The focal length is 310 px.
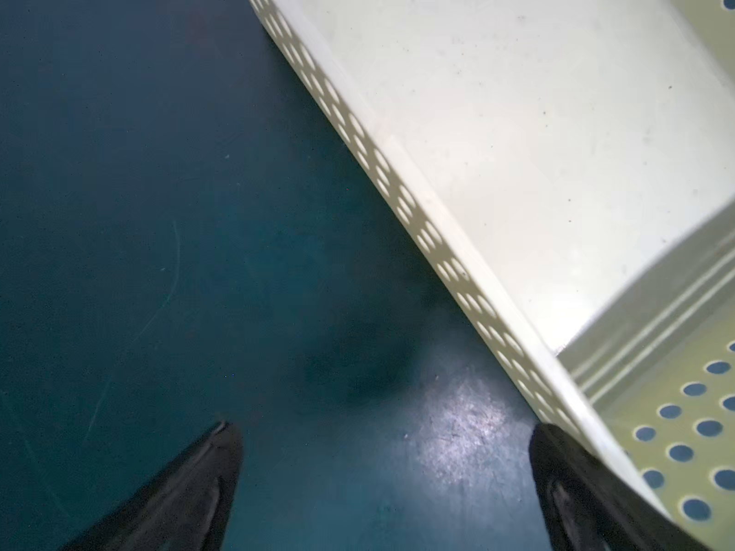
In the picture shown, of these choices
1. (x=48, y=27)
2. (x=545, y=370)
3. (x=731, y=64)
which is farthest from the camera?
(x=48, y=27)

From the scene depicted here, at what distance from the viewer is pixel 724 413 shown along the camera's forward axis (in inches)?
4.47

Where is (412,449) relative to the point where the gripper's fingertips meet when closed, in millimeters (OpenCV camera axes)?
(16, 32, 56)

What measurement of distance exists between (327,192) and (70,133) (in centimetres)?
13.4

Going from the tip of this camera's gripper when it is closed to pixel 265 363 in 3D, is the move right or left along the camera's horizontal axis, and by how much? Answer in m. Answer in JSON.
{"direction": "left", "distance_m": 0.056}

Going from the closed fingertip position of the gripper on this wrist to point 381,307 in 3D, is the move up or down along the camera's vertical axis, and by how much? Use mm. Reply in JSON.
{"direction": "up", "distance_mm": 33}

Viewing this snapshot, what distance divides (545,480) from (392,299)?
0.293 feet

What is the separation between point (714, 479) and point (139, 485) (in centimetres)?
23.6

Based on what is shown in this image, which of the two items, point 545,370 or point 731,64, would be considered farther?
point 731,64

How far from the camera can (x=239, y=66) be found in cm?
16.3

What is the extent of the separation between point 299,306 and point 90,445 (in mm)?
115

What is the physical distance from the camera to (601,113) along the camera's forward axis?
5.99 inches

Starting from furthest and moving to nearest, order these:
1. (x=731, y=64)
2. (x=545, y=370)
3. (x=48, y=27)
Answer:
(x=48, y=27), (x=731, y=64), (x=545, y=370)

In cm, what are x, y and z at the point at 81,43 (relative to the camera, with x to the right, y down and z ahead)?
(-14.8, -11.4, 16.7)

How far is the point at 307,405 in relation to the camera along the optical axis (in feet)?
0.508

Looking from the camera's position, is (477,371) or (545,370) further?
(477,371)

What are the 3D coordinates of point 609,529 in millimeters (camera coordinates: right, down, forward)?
(51, 50, 63)

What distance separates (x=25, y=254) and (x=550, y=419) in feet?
0.818

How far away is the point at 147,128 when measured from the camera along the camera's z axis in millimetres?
164

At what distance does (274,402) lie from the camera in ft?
0.510

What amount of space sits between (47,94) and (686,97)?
0.333 meters

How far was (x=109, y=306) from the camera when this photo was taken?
16.0 cm

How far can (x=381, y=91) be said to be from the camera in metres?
0.154

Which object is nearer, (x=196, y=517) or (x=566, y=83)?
(x=196, y=517)

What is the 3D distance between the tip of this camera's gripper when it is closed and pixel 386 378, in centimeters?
5.8

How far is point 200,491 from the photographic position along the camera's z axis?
8.2 centimetres

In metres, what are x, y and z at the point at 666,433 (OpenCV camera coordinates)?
(0.125, 0.061, 0.122)
